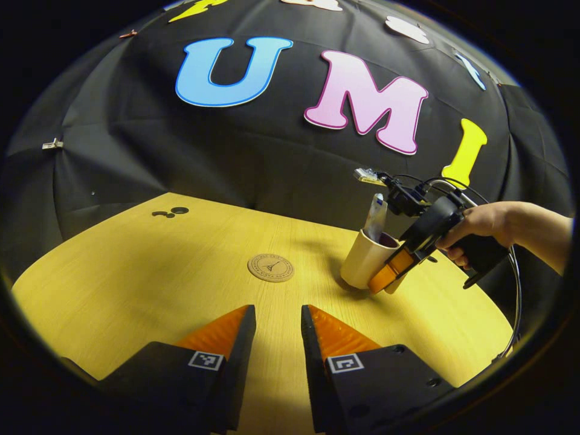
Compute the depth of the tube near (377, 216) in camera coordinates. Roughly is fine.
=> 12 in
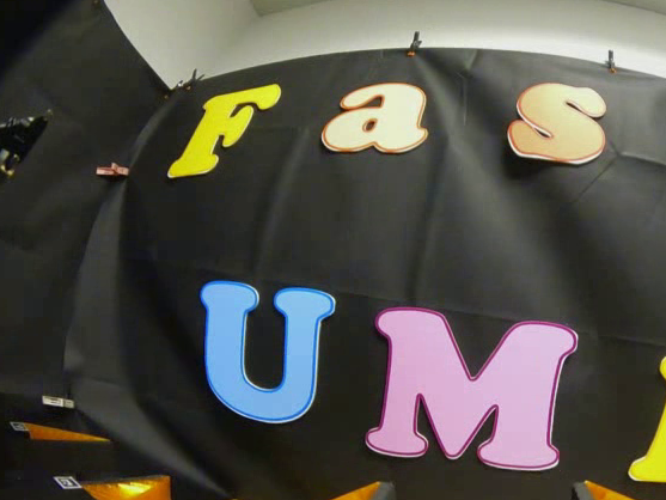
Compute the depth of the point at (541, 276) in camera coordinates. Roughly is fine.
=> 23 in
